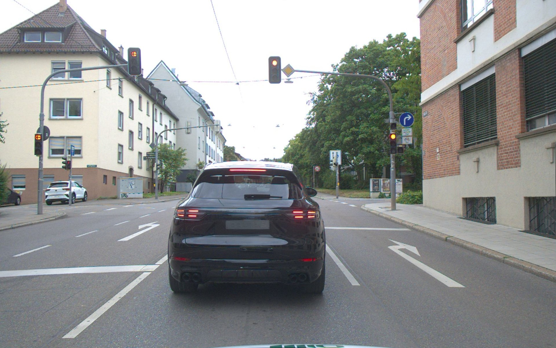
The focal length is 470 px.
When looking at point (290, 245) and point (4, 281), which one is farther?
point (4, 281)

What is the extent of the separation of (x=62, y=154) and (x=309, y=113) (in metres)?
32.8

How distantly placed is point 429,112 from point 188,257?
15929 millimetres

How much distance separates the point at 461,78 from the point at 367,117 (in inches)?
1248

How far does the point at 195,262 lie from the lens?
5.34 meters

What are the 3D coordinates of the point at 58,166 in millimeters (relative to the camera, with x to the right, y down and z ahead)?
(-17564, -340, 36736)

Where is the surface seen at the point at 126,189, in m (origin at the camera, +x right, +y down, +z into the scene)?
(-12.65, 1.44, 37.95)

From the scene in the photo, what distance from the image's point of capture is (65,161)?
36.7 metres

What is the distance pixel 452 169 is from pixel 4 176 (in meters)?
16.9

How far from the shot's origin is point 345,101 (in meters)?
42.7

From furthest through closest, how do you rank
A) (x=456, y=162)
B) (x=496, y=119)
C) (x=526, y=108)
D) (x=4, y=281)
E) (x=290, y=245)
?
(x=456, y=162) > (x=496, y=119) > (x=526, y=108) > (x=4, y=281) > (x=290, y=245)

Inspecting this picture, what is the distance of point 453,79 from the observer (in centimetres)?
1672

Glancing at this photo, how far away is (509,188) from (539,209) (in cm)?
114

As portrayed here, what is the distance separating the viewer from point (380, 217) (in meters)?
17.7

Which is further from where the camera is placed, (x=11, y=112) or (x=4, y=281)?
(x=11, y=112)

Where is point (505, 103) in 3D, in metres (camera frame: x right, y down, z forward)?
(6.24, -1.82, 13.11)

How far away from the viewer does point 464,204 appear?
15857 millimetres

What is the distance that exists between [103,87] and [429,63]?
28.0m

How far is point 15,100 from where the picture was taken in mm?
36889

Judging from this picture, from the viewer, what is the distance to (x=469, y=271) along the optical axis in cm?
777

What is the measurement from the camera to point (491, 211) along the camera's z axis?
47.6 feet

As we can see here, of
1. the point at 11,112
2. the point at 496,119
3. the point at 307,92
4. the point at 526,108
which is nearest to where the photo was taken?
the point at 526,108

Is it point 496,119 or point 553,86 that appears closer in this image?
point 553,86
